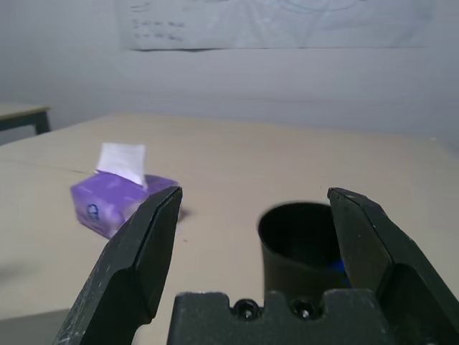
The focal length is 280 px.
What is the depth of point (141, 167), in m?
0.369
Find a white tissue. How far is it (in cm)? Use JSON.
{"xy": [122, 159], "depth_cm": 40.0}
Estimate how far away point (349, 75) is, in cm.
129.5
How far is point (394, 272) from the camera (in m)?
0.077
